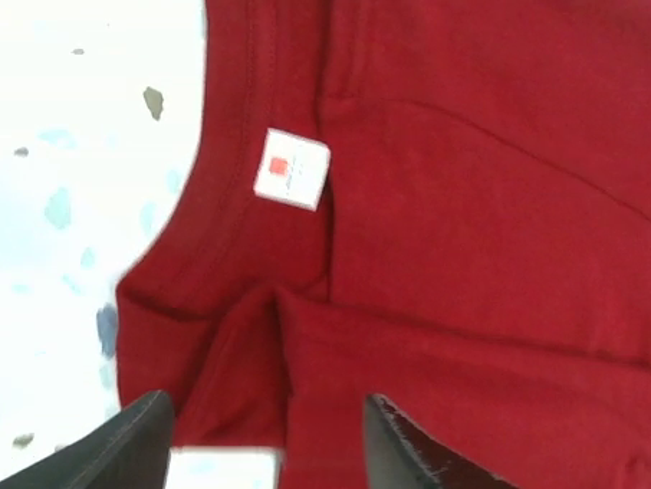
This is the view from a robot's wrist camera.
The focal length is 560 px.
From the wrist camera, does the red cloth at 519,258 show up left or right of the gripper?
I'm going with right.
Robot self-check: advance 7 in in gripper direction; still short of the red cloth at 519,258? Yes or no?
no
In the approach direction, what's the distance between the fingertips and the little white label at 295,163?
0.114 m in the pointing direction.
